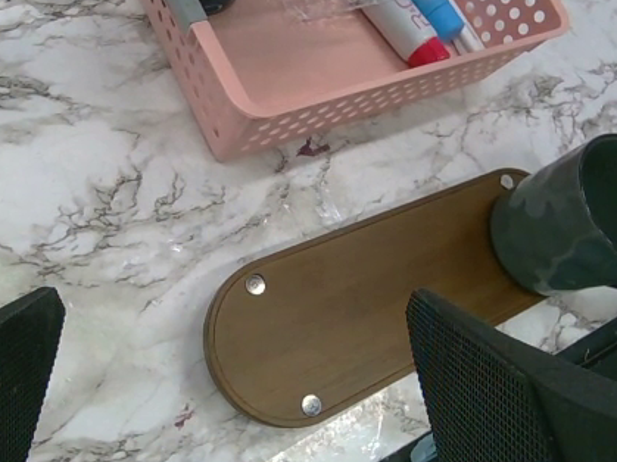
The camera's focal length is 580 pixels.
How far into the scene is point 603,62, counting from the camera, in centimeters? around 59.7 cm
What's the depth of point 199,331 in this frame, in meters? around 0.345 m
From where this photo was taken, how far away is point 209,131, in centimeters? around 36.5 cm
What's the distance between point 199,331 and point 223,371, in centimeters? around 3.8 cm
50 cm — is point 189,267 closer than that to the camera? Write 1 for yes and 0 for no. 1
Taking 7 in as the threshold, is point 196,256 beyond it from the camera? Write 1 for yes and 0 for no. 1
